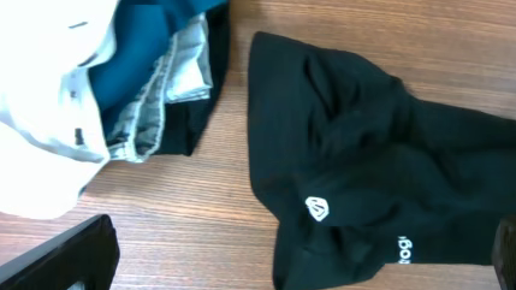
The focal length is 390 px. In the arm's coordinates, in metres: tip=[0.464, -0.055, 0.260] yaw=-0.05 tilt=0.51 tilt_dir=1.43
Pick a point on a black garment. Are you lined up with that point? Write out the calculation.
Black garment: at (421, 167)
Where the gripper would land: (292, 151)
Offset right in the image ≈ 0.115 m
Offset up in the image ≈ -0.014 m
Image right, in the arm's axes = (cos(yaw), sin(yaw)) = (cos(-0.05), sin(-0.05)) = (0.999, -0.050)
Image up, in the arm's axes = (-sin(yaw), cos(yaw)) = (0.050, 0.999)
Move = offset right × image right + offset up × image up = 0.115 × (0.999, -0.050) + (-0.014) × (0.050, 0.999) = (0.114, -0.020) m
Target = tip + move = (0.464, -0.055) + (0.114, -0.020) = (0.578, -0.075) m
Distance to move = √(0.114² + (-0.020)²) = 0.116 m
Lined up (within 0.02 m)? 0.116 ≥ 0.02, so no
